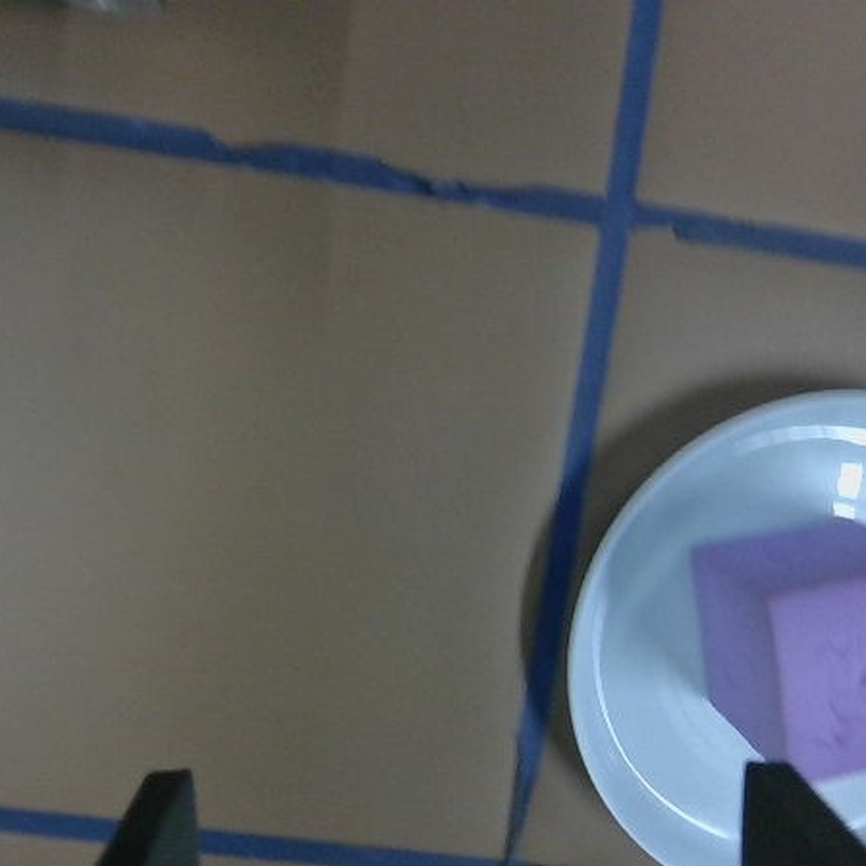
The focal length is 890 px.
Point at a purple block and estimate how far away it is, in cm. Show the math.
Location: (830, 622)
Edges: (819, 523), (850, 770)
Apparent size = sqrt((850 - 819)^2 + (770 - 523)^2) = 249 px
Actual size: about 8.4 cm
Distance = focal length * actual size / apparent size = 890 * 8.4 / 249 = 30.0 cm
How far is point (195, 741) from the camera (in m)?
0.330
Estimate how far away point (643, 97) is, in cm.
30.1
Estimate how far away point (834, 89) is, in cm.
30.4
